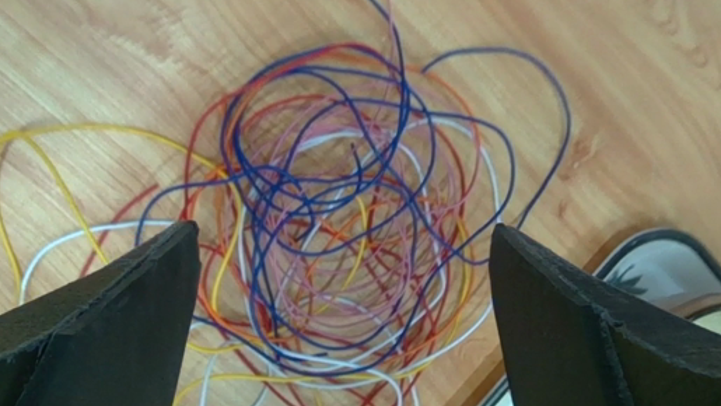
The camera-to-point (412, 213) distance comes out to 12.7 inches.
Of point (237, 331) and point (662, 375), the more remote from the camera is point (237, 331).
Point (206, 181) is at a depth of 11.5 inches.
